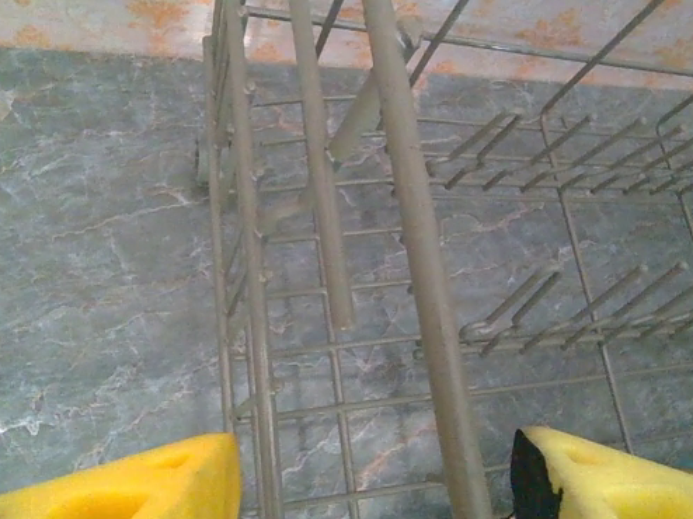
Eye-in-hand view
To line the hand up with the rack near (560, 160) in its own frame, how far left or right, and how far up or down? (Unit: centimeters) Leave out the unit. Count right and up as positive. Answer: [14.4, -5.0]
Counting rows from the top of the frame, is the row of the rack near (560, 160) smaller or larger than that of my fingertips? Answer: smaller
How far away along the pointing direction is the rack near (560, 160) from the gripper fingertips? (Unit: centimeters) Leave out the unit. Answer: 35.2
